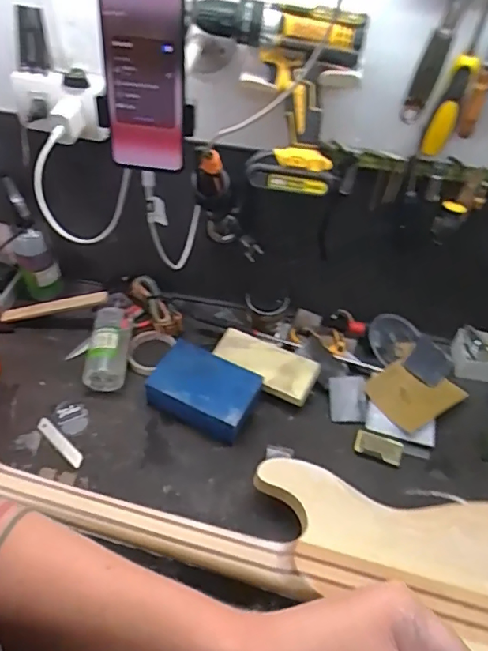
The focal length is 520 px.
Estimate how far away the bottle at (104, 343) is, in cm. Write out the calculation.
Edge pixels: (116, 304), (100, 392)
Actual size ≈ 15.1 cm
Apparent size = √((116 - 100)² + (392 - 304)²) = 89 px
Depth = focal length × actual size / apparent size = 520 × 15.1 / 89 = 88.2 cm
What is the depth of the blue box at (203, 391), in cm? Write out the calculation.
Edge pixels: (156, 365), (248, 414)
Actual size ≈ 16.7 cm
Apparent size = √((248 - 156)² + (414 - 365)²) = 104 px
Depth = focal length × actual size / apparent size = 520 × 16.7 / 104 = 83.5 cm
